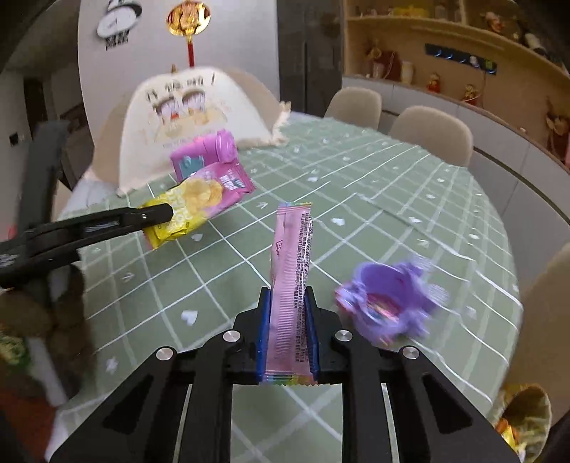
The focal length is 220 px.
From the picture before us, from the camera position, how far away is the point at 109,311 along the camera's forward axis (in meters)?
0.171

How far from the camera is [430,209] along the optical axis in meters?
0.291

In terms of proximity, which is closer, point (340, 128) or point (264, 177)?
point (264, 177)

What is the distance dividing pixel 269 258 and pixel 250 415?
152 mm

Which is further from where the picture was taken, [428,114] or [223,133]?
[428,114]

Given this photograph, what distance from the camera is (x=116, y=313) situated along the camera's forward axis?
171 mm

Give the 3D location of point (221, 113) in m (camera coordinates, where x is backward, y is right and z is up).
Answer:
(-0.419, -0.142, 0.281)

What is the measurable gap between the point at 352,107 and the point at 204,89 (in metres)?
0.941

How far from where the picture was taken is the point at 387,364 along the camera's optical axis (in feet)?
0.209

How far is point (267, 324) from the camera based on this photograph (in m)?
0.091

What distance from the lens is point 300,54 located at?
1.364 m

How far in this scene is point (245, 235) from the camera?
0.253 metres

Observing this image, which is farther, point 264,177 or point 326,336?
point 264,177

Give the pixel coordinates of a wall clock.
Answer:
[115, 24]

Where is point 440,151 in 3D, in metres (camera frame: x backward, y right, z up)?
(-0.669, 0.617, 0.353)

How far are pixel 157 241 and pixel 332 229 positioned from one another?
19.4 cm

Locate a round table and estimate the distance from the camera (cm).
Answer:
(410, 184), 34.8 cm

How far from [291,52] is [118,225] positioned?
2111mm

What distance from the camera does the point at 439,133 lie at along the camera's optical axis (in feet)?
2.144
